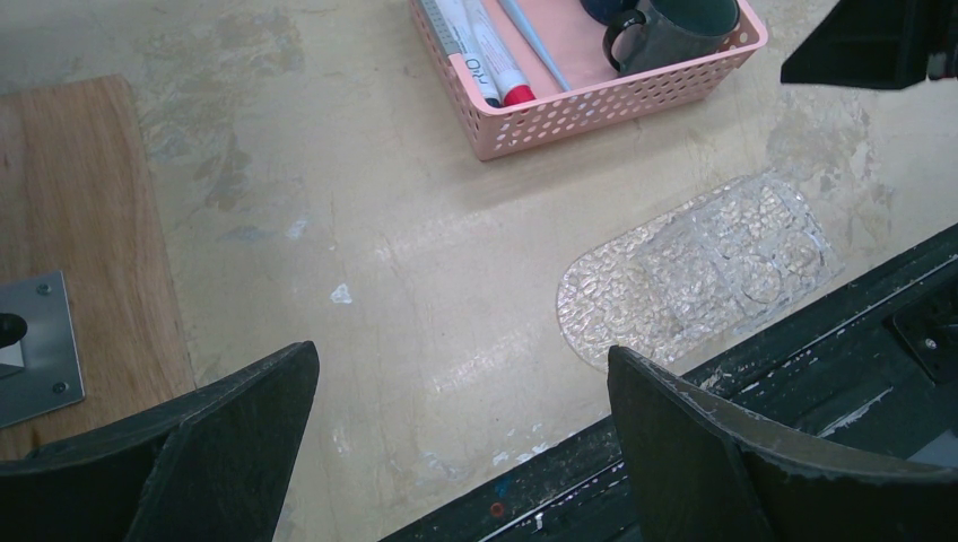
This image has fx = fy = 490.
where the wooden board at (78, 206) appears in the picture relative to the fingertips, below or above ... Above
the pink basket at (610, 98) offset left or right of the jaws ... Right: 11.7 cm
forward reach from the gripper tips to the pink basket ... 31.9 cm
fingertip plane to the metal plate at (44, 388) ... 8.0 cm
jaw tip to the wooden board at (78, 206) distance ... 39.4 cm
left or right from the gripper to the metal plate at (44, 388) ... Left
